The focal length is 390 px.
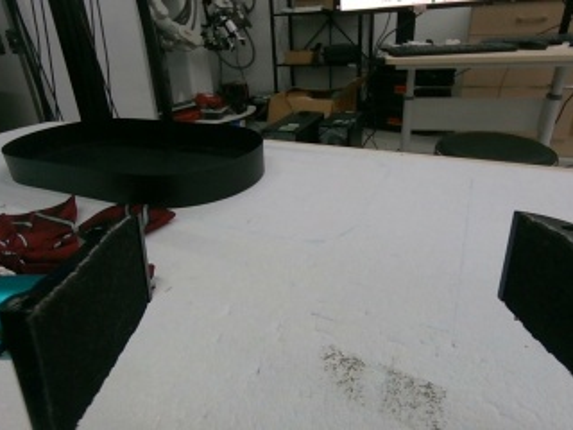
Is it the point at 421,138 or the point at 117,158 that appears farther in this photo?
the point at 421,138

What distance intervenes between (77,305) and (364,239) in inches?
8.44

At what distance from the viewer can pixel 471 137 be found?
1.23 meters

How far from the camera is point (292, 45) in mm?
3214

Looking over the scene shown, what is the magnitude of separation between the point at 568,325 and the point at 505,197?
0.853 ft

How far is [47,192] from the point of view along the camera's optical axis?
363 millimetres

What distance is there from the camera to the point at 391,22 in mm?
2896

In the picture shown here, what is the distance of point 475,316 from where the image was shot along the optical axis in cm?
19.0

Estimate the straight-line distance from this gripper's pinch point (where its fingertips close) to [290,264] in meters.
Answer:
0.13

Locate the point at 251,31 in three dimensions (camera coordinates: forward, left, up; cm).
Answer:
(313.1, 28.3, 148.4)

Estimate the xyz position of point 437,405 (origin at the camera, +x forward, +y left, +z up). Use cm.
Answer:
(14.8, -5.7, -7.2)

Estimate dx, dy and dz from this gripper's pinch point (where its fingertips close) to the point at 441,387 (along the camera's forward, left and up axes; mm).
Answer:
(42, -54, -62)

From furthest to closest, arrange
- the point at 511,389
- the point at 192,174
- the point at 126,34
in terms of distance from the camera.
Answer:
the point at 126,34 > the point at 192,174 > the point at 511,389

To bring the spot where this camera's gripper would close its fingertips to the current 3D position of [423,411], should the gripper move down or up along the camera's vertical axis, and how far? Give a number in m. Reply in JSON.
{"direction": "down", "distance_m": 0.067}

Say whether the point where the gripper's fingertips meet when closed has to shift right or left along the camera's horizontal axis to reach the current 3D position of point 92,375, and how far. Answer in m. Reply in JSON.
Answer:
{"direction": "left", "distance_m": 0.042}

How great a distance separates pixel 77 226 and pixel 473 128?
6.021 ft

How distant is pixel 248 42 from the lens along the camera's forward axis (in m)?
3.14

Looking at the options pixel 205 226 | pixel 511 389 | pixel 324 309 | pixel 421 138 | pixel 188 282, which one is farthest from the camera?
pixel 421 138

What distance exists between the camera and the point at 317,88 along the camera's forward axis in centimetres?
314.9

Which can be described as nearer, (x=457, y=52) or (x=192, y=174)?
(x=192, y=174)

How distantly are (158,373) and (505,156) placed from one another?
1.12 metres

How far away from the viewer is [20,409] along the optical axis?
0.15 m

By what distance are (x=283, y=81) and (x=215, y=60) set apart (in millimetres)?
599

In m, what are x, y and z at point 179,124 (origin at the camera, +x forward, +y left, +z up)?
(0.458, 0.126, 0.107)

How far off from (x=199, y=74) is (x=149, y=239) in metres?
2.97

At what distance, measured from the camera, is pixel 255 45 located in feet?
10.38

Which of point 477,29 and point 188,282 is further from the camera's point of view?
point 477,29
